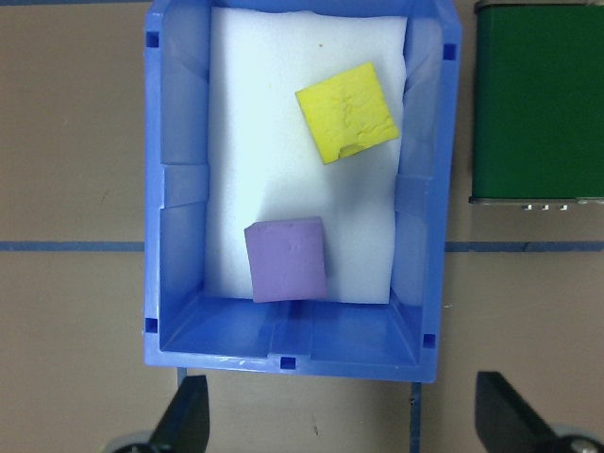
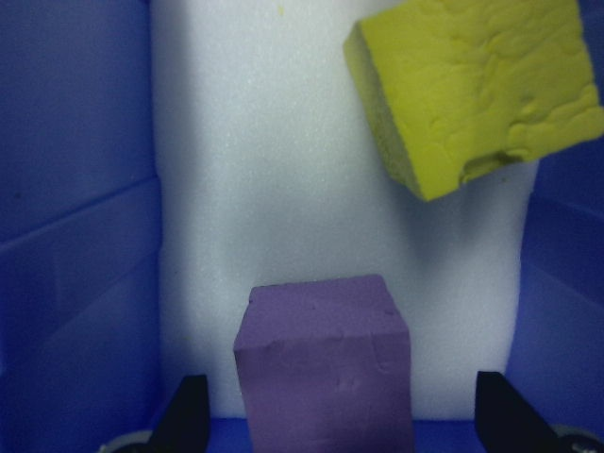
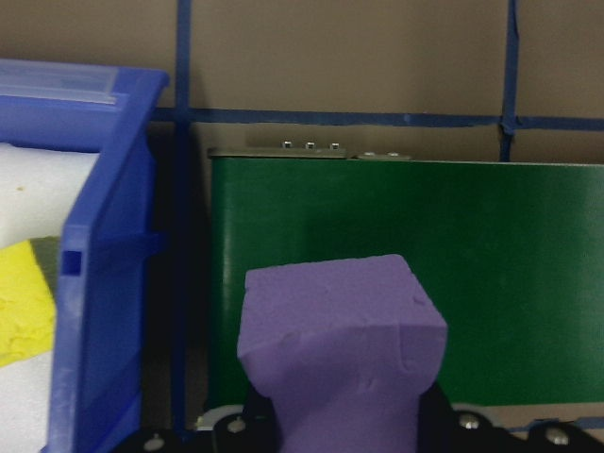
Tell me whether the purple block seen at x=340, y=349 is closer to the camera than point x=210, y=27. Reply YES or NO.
YES
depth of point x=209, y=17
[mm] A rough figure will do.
312 mm
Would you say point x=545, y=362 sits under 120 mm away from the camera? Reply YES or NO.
NO
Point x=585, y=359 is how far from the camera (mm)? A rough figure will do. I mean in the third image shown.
266 mm
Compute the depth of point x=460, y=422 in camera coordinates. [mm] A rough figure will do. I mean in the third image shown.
111 mm
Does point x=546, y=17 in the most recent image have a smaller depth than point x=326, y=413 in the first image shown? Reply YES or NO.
YES
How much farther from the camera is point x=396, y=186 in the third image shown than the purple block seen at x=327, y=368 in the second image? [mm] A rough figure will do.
105 mm
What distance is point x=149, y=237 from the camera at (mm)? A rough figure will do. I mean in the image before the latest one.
184 mm
